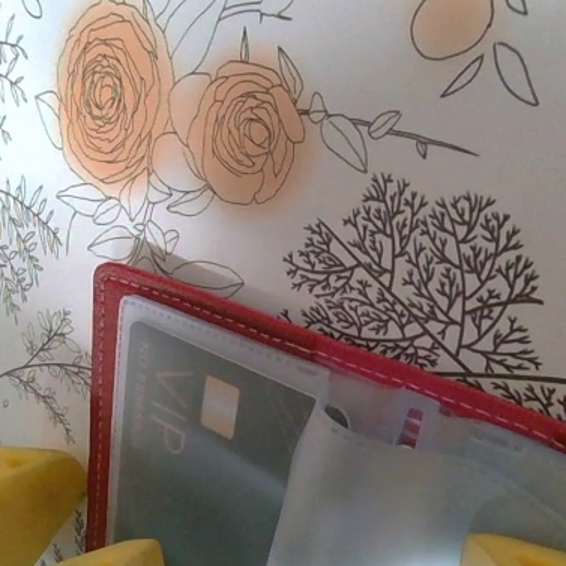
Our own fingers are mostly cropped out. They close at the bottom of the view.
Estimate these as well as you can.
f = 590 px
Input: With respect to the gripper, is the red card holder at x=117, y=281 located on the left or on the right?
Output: Left, that's it.
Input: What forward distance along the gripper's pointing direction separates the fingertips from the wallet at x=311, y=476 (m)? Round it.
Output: 0.01 metres in the pointing direction.
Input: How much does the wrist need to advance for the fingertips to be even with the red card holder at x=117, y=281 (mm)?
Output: Around 59 millimetres to go.
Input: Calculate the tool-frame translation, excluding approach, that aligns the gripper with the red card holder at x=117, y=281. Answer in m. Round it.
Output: Move the gripper 0.04 metres left and 0.03 metres up.
